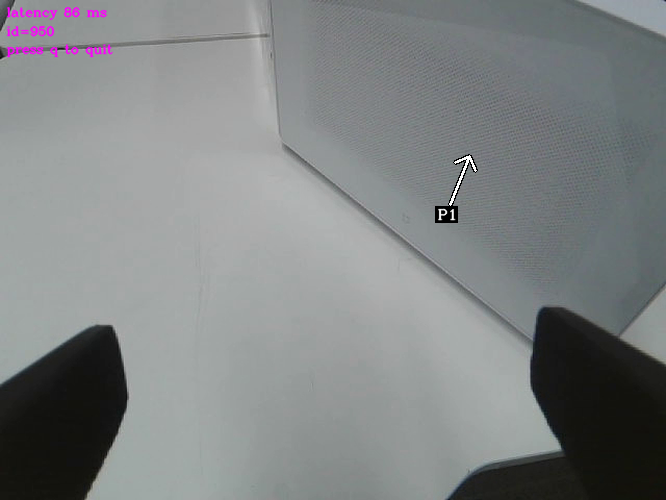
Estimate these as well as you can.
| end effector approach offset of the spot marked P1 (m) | 0.235 |
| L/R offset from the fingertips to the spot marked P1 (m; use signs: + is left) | -0.096 |
